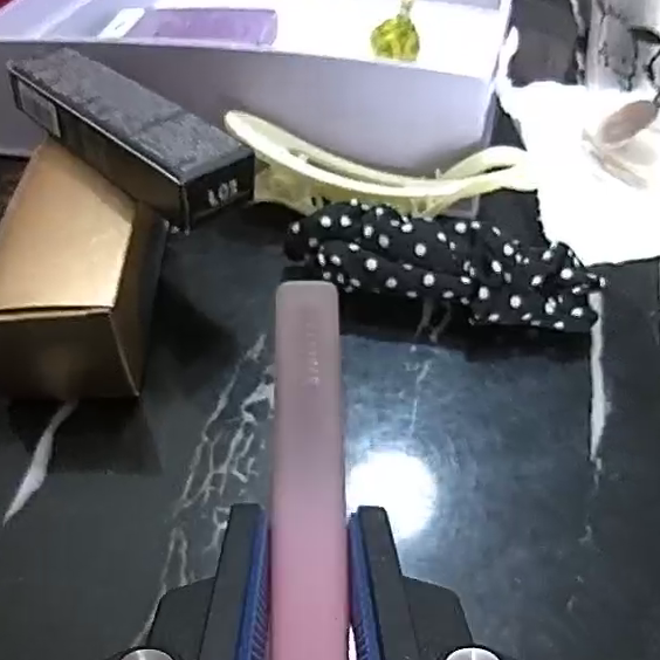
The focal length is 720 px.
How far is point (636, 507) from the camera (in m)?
0.176
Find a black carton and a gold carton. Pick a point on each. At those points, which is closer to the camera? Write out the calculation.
Black carton: pixel (135, 136), depth ≈ 20.1 cm
Gold carton: pixel (68, 295), depth ≈ 18.0 cm
Depths: 18.0 < 20.1
Closer to the camera: gold carton
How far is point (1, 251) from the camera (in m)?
0.195
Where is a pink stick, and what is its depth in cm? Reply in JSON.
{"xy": [304, 471], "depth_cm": 12.1}
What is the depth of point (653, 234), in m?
0.252
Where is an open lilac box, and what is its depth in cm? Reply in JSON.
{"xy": [207, 52], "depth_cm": 24.1}
